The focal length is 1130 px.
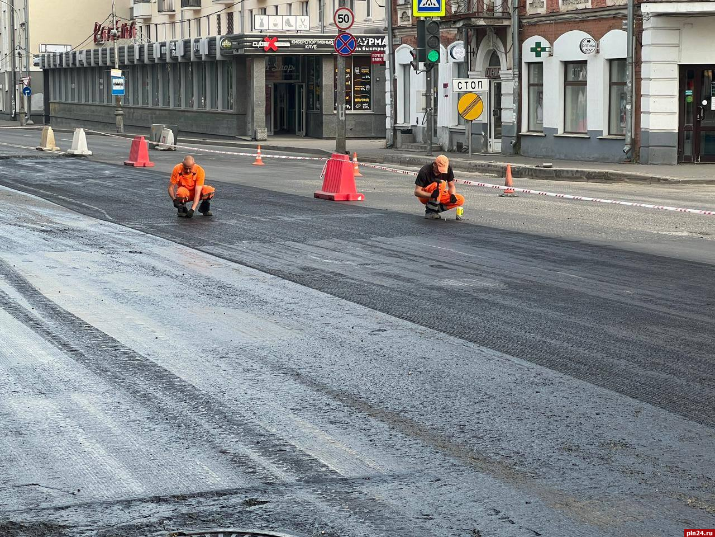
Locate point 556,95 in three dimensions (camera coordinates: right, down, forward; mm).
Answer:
(5547, -4814, 31609)

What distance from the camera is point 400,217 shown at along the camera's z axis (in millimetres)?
16844

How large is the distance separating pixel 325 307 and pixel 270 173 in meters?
17.5

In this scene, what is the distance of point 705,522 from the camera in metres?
4.64

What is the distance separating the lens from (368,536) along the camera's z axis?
178 inches

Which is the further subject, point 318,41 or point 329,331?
point 318,41

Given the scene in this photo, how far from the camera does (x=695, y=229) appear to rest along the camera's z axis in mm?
15484

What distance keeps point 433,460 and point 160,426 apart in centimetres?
149

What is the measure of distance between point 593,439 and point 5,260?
797 cm

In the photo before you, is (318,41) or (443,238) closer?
(443,238)

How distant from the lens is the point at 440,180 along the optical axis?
665 inches

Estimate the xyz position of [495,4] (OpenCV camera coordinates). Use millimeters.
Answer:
(4088, -7819, 33594)

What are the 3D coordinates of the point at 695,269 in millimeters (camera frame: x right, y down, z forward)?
(3525, 9, 11812)

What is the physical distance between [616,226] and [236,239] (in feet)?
17.9

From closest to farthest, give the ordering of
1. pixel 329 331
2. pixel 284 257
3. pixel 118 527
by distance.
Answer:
pixel 118 527 < pixel 329 331 < pixel 284 257

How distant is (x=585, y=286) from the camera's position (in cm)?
1068

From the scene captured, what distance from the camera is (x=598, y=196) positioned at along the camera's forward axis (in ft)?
69.6

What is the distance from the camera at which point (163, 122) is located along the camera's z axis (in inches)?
2324

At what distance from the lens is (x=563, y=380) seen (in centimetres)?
707

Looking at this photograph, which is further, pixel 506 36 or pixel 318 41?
pixel 318 41

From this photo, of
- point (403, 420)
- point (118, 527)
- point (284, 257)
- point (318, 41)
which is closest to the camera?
point (118, 527)

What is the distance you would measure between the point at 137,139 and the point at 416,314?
21212 millimetres

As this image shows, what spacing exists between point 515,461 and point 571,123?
26867mm
